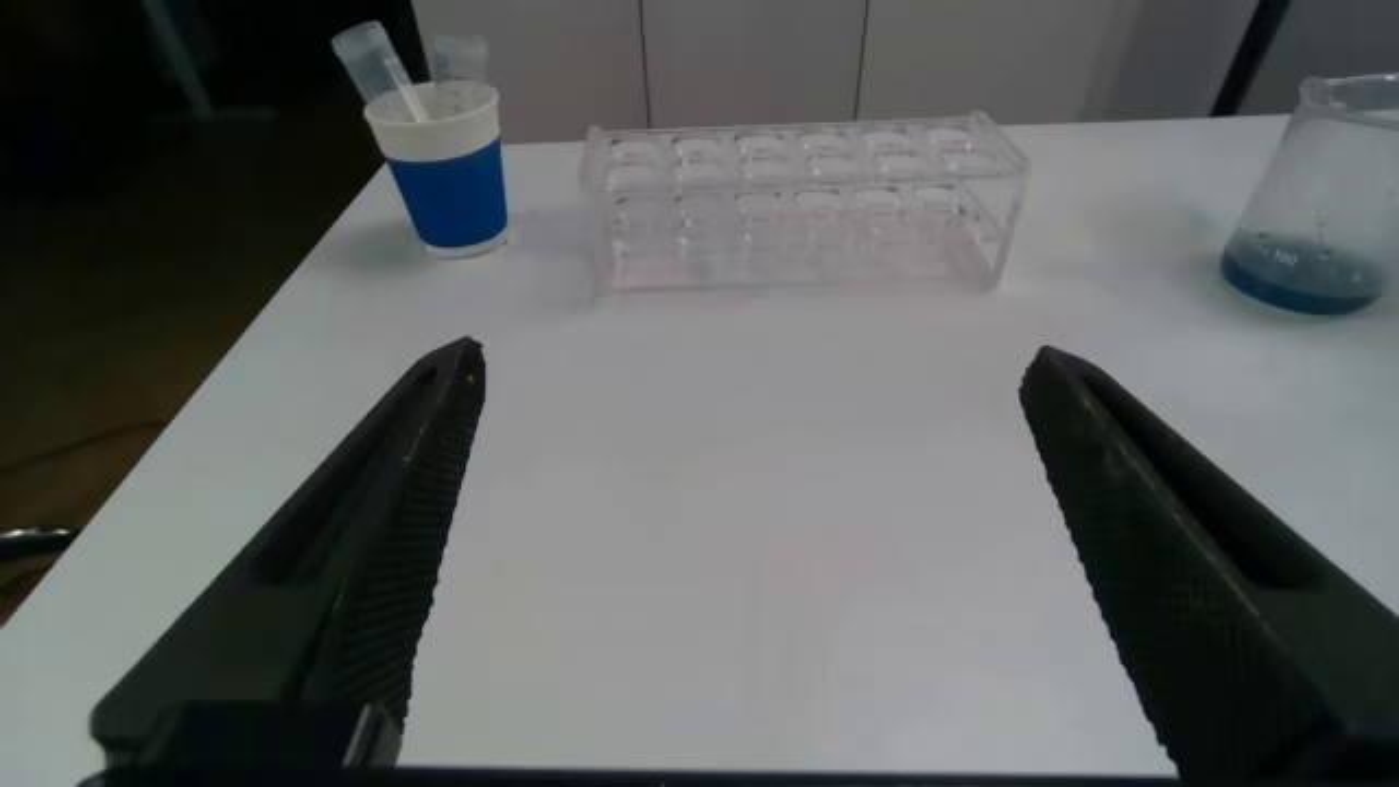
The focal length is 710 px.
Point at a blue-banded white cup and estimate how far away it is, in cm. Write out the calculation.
Position in the image: (440, 151)
Edges: (394, 175), (501, 166)
Apparent size = √((501 − 394)² + (175 − 166)²) = 107 px
Real size ≈ 6.3 cm
Distance from the camera = focal length × real size / apparent size = 710 × 6.3 / 107 = 41.8 cm
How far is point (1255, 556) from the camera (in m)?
0.08
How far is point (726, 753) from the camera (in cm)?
22.1
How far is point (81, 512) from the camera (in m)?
1.36
